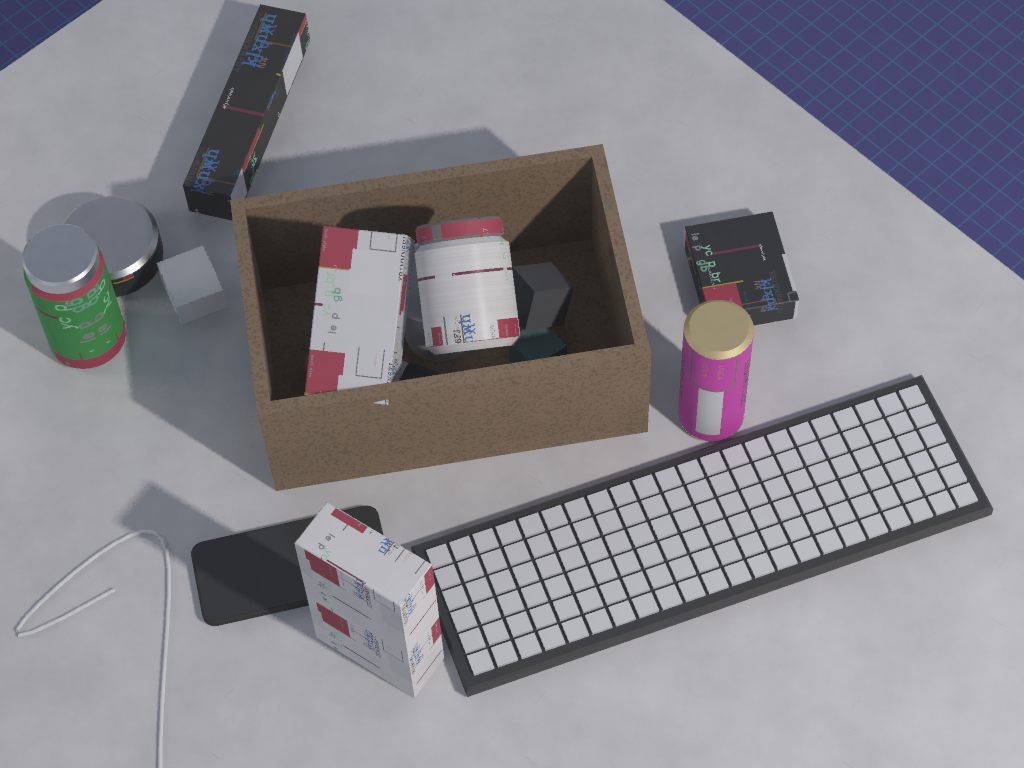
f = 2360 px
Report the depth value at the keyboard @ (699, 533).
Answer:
1.82 meters
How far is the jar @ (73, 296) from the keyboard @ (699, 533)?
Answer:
0.52 meters
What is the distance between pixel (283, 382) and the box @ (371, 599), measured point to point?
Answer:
0.31 meters
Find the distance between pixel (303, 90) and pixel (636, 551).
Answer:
0.54 meters
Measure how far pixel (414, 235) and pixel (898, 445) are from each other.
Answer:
0.43 meters
